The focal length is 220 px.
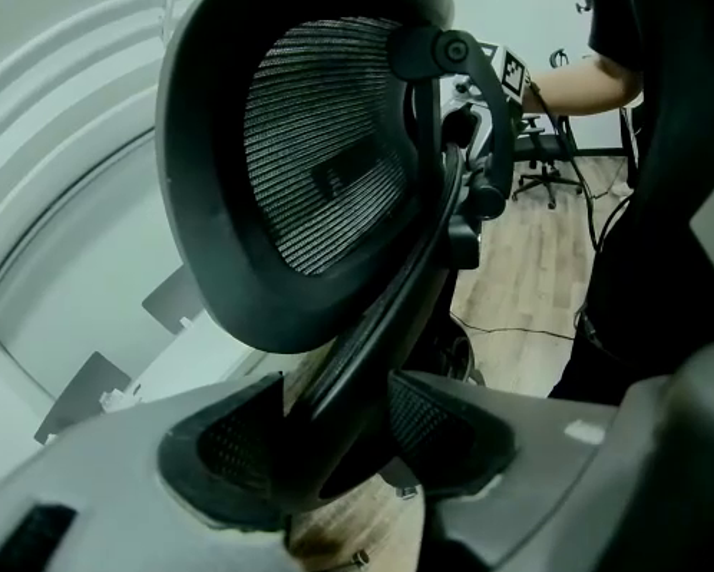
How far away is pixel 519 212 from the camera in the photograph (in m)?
1.615

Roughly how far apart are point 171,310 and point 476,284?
174.1 cm

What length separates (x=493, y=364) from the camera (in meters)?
0.951

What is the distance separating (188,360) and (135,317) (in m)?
0.527

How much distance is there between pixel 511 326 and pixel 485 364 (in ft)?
0.853

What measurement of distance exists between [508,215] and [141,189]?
2678 millimetres

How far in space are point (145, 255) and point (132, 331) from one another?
439 mm

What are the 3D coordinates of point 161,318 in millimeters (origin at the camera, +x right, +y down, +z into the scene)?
(-925, 178, 790)

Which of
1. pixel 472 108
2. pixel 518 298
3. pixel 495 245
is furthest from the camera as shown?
pixel 495 245

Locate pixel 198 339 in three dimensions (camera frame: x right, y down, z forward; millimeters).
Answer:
(-662, 239, 765)

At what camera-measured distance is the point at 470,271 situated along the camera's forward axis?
4.684 feet

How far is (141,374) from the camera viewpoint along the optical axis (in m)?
0.743

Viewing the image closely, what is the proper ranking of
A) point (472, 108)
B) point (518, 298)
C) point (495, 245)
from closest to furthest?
point (472, 108)
point (518, 298)
point (495, 245)

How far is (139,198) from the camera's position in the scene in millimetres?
800

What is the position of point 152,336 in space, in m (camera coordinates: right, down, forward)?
(-1.064, 0.292, 0.843)

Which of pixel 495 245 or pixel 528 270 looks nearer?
pixel 528 270

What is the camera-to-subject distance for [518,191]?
1764 mm

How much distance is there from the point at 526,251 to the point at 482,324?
2.258 feet

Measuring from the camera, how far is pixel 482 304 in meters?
1.210

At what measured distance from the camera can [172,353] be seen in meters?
0.768

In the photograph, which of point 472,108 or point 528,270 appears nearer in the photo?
point 472,108

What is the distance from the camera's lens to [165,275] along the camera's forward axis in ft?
3.237

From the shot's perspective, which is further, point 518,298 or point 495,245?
point 495,245
